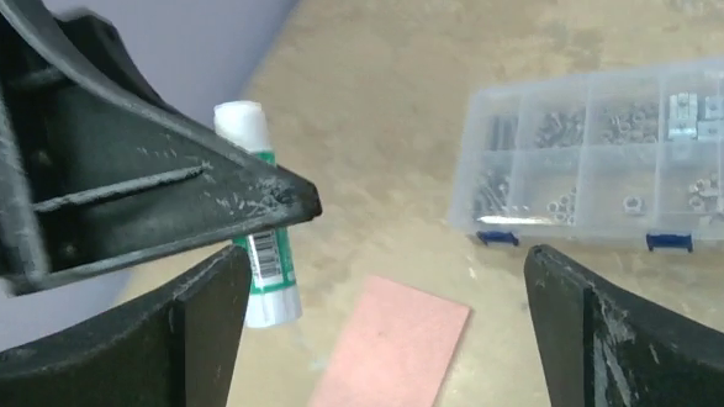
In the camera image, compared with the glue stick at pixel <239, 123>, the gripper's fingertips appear lower.
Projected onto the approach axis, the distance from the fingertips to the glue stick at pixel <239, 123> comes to 2.4 in.
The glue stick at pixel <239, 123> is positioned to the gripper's left.
